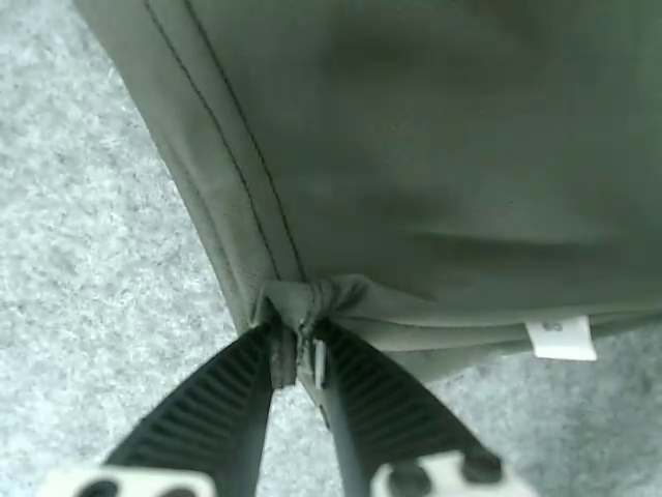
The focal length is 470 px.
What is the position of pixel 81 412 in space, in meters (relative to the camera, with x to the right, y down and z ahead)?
(-0.089, 0.059, 0.169)

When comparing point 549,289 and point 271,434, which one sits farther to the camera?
point 271,434

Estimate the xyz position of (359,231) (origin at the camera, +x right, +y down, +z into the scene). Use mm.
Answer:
(9, -5, 134)

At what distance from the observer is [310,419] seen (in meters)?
0.17

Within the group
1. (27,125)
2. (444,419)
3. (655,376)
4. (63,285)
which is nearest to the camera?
(444,419)

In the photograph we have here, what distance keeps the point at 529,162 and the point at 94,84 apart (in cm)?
11.8

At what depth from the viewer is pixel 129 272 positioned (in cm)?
14.7

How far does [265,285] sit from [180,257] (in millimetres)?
32

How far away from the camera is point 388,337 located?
0.14 metres

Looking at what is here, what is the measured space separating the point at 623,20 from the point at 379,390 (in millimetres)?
110

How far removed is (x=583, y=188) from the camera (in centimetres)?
13.0

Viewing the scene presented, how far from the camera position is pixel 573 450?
0.18 metres

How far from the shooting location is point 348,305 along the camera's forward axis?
0.14 metres

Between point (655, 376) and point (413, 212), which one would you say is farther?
point (655, 376)

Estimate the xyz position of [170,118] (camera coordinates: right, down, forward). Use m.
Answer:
(-0.041, -0.033, 0.120)

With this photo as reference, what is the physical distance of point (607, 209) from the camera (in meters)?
0.13

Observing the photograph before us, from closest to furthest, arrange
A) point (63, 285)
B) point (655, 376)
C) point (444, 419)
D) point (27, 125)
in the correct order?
1. point (444, 419)
2. point (27, 125)
3. point (63, 285)
4. point (655, 376)

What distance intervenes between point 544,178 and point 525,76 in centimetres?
2.8

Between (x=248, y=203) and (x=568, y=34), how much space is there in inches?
3.64

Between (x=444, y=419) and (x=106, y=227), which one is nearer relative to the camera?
(x=444, y=419)

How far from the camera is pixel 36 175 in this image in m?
0.13

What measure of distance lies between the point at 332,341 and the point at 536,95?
0.268 ft

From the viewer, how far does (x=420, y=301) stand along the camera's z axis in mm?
140
